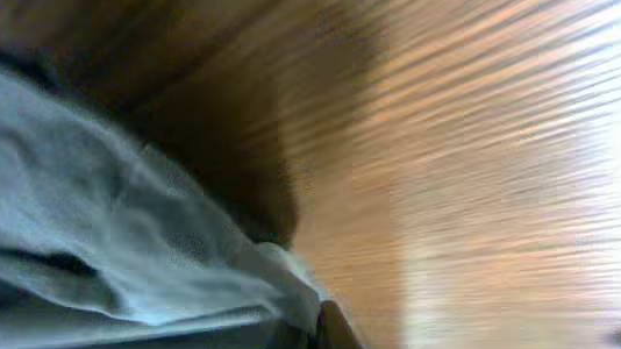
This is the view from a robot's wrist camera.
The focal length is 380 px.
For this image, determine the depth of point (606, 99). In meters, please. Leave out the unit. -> 0.060
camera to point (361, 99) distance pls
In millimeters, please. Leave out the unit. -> 74
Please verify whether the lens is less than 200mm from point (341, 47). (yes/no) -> Yes.
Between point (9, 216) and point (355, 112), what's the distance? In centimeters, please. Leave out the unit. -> 12.4
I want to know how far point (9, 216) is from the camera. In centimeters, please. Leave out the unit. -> 12.6
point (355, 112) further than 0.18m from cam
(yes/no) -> No.
